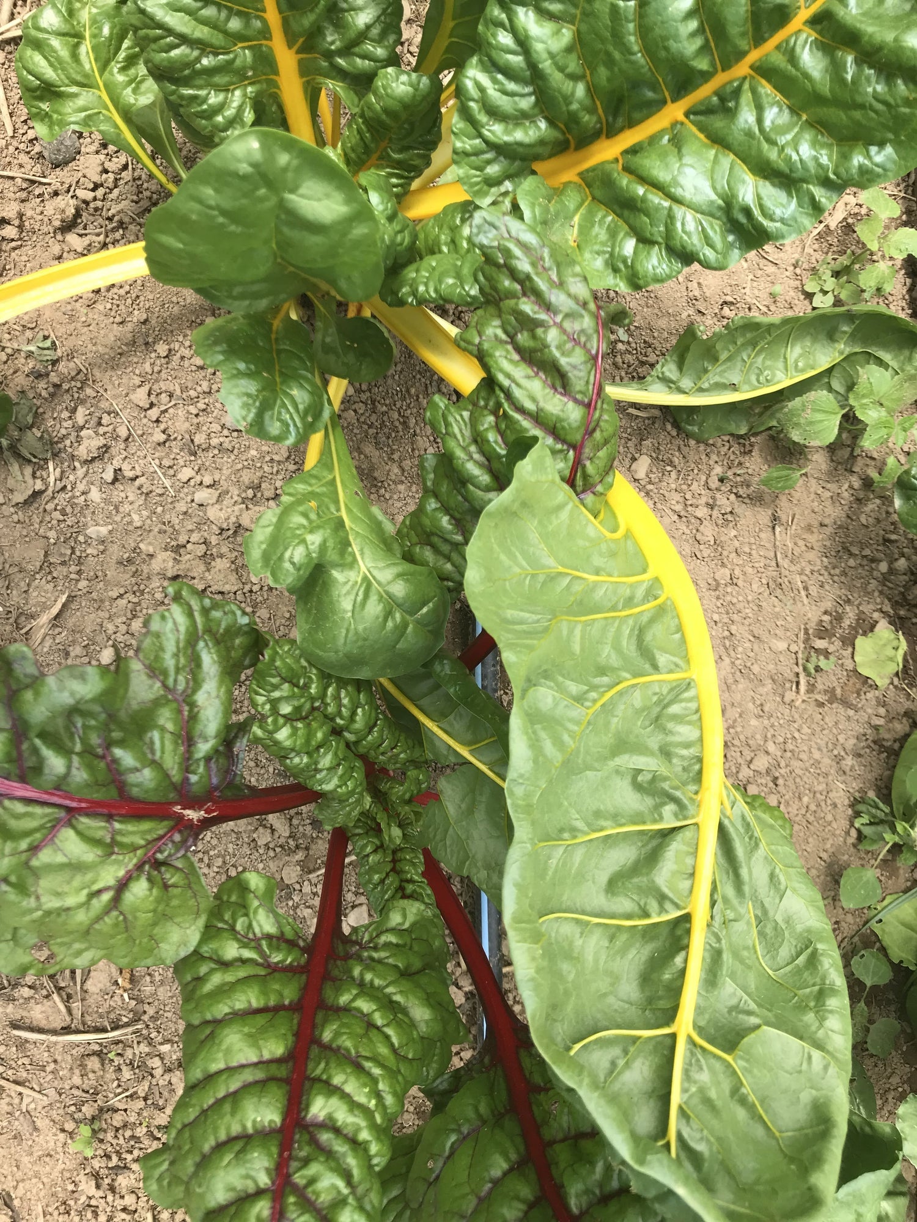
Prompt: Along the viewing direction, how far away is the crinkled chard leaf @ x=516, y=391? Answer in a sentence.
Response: Seen from the camera, the crinkled chard leaf @ x=516, y=391 lies at a depth of 16.8in.

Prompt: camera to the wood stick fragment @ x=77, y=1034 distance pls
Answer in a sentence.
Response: Seen from the camera, the wood stick fragment @ x=77, y=1034 lies at a depth of 22.7in.

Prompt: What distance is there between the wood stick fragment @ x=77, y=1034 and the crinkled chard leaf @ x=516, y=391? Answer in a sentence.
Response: The crinkled chard leaf @ x=516, y=391 lies at a distance from the wood stick fragment @ x=77, y=1034 of about 15.7in.

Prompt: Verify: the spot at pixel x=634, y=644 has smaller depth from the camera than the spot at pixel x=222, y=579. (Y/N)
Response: Y.

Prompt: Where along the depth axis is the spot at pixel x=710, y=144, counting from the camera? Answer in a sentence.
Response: Along the camera's viewing axis, the spot at pixel x=710, y=144 is 18.8in out.

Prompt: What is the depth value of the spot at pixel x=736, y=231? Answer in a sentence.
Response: The spot at pixel x=736, y=231 has a depth from the camera of 19.1in.

